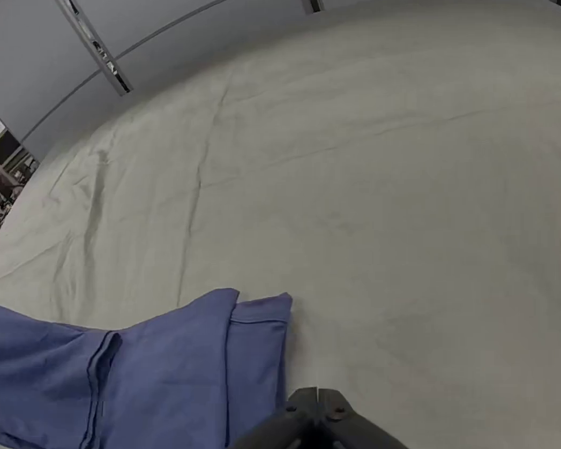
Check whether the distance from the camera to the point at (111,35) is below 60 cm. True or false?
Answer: False
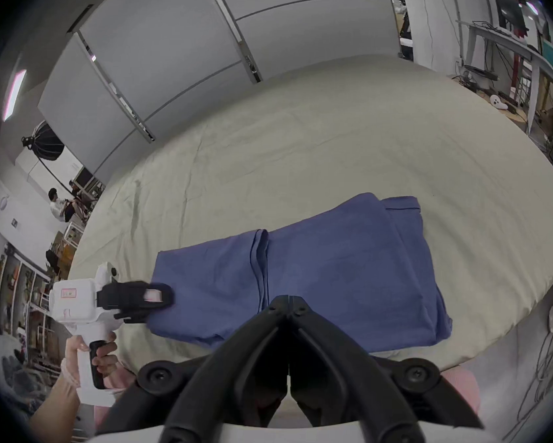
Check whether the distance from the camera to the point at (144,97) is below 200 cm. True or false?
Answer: True
